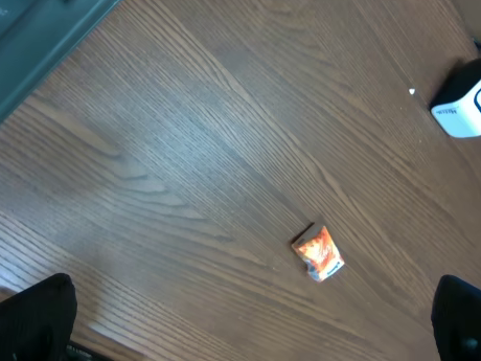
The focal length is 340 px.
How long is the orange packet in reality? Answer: ~7.8 centimetres.
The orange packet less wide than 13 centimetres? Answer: Yes.
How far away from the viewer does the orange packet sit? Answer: ~48.5 centimetres.
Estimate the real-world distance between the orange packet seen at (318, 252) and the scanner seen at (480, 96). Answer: ~35.6 centimetres.
